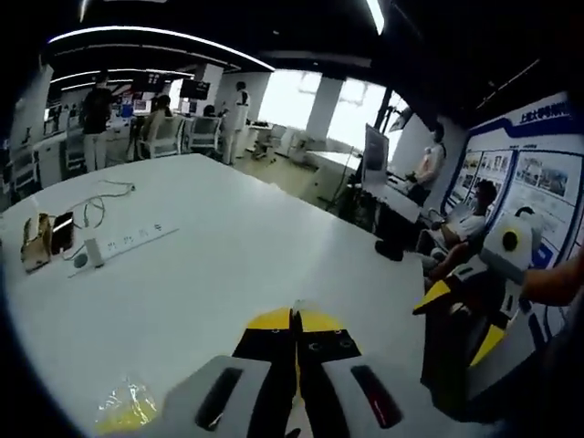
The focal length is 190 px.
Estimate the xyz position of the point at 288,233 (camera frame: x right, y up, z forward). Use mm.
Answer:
(-18, -36, 496)

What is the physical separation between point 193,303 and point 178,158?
842 mm

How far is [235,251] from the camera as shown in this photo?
1.245 feet

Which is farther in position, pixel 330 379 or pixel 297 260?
pixel 297 260

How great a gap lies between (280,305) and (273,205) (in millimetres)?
372

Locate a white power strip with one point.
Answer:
(130, 244)

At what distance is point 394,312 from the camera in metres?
0.33

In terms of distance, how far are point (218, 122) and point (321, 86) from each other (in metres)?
3.03

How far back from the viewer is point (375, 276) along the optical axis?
0.42 m

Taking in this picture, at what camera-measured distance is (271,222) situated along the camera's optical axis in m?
0.52

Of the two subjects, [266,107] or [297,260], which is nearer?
[297,260]

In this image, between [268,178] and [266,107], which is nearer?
[268,178]

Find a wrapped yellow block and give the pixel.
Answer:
(126, 416)

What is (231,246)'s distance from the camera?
0.39 m

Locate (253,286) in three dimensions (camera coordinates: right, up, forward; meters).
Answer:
(-0.074, -0.116, 0.316)

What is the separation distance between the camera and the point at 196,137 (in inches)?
100.61

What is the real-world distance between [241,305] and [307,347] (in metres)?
0.24

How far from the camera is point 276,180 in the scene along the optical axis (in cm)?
328.3

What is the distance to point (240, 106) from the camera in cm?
283.8
